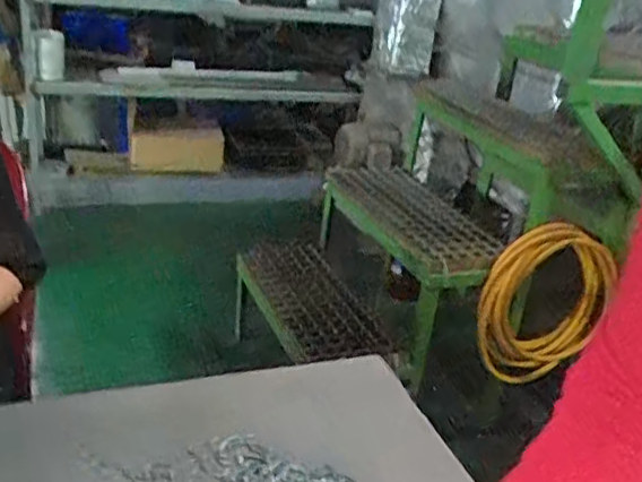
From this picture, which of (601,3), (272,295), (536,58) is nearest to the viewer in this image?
(601,3)

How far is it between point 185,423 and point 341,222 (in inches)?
68.08

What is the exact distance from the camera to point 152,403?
0.83 meters

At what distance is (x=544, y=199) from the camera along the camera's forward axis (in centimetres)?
169.9

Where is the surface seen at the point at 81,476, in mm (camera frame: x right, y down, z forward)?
(-240, 236, 678)

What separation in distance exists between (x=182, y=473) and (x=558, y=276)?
1.40 metres

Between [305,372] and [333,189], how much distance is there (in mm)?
1631

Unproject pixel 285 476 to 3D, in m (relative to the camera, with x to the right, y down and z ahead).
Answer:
(-0.038, 0.253, 0.725)

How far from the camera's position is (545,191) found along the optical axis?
169.3 cm

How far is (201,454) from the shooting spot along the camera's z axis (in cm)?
74.2

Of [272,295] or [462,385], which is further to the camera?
[272,295]

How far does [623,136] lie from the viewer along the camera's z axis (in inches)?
64.48

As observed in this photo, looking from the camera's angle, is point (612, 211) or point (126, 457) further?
point (612, 211)

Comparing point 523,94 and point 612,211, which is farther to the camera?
point 523,94

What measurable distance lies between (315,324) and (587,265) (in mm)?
1148

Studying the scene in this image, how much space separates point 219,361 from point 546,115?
155.4cm

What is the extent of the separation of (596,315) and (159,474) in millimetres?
1424

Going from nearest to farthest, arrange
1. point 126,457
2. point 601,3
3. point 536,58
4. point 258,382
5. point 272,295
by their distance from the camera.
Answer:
point 126,457
point 258,382
point 601,3
point 272,295
point 536,58

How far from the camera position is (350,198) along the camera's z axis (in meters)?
2.55

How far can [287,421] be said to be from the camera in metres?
0.96

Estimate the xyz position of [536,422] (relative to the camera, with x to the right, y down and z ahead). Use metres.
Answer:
(0.578, 0.487, 1.816)

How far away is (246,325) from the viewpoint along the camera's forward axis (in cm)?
234.7

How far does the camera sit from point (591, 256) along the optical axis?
1752 mm
